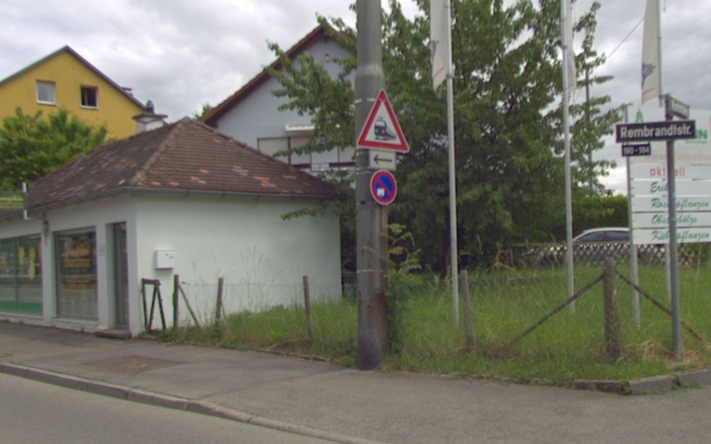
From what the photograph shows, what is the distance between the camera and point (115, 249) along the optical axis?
14720 mm

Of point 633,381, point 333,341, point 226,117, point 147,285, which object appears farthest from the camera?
point 226,117

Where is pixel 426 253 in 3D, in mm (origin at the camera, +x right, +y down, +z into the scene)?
(2179, 930, 22583)

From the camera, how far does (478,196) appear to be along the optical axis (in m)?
14.4

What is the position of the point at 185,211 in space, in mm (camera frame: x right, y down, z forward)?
(-3217, -186, 14297)

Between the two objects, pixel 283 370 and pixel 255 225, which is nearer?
pixel 283 370

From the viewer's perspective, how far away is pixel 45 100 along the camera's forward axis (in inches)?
1596

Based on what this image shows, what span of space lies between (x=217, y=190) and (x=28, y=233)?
20.1ft

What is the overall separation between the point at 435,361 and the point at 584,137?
11.1m

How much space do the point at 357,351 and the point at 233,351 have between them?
245 centimetres

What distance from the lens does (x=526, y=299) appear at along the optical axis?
13.7 m

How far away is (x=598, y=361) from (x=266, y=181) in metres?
9.74

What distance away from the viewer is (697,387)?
6.87m

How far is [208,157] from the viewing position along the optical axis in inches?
622

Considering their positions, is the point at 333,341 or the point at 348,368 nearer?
the point at 348,368

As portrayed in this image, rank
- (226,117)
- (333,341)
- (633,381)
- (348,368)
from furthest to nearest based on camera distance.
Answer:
1. (226,117)
2. (333,341)
3. (348,368)
4. (633,381)

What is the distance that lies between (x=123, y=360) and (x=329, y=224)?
21.7ft

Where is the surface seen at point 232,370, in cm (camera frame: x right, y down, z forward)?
(-154, 182, 937)

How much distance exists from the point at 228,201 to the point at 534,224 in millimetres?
7098

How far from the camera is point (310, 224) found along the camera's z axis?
16.3 m

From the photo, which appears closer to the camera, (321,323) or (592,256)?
(321,323)

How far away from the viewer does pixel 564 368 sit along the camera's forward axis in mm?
7534

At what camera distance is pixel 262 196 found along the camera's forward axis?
15.1 metres
